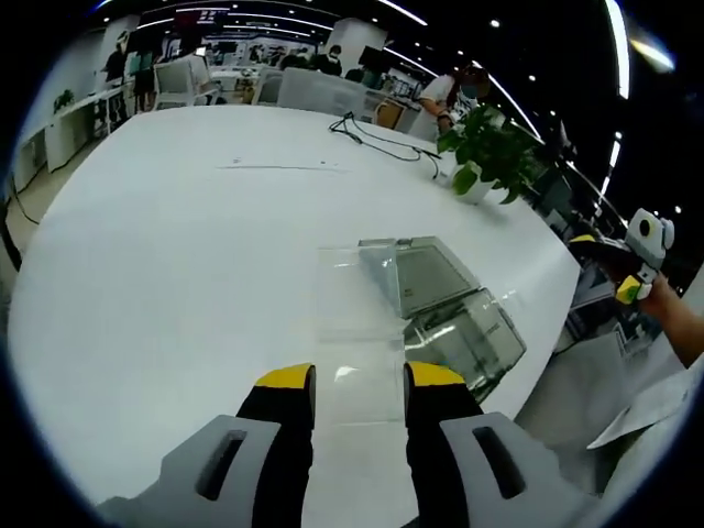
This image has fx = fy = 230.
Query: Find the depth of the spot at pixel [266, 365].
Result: 18.2 centimeters
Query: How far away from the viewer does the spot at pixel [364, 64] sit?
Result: 266.8 centimeters
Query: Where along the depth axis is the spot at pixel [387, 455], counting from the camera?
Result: 15.5 centimeters
